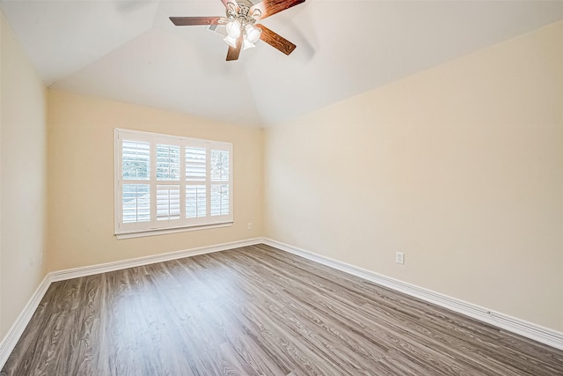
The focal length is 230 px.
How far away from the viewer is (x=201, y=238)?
4.11 m

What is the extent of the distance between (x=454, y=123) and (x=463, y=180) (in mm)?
559

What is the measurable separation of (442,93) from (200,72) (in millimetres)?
3057

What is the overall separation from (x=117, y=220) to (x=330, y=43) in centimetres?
365

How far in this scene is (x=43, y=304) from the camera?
2.31m

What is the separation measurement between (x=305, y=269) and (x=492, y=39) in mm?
3166

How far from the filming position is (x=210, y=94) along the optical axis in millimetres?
3689

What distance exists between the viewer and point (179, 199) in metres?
3.86

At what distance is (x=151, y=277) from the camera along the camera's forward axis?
301 cm

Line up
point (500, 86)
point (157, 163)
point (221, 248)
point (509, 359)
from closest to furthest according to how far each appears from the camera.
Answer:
point (509, 359), point (500, 86), point (157, 163), point (221, 248)

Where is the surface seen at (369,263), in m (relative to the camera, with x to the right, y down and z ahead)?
(1.14, 0.97, 2.97)

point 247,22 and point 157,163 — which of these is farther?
point 157,163

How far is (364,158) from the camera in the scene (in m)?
3.04

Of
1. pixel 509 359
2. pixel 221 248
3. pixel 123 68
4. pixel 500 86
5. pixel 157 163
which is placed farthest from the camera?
pixel 221 248

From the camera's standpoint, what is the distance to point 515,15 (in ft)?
6.00

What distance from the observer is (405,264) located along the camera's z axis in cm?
263

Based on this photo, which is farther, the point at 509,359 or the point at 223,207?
the point at 223,207

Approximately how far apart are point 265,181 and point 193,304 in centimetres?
284

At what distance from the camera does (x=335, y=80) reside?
119 inches

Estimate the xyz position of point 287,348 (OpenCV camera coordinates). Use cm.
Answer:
(4, 119, 172)

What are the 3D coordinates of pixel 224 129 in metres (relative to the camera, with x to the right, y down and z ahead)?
(-1.07, -1.10, 4.36)

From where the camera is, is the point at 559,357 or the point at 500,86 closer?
the point at 559,357

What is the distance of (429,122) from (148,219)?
396 centimetres
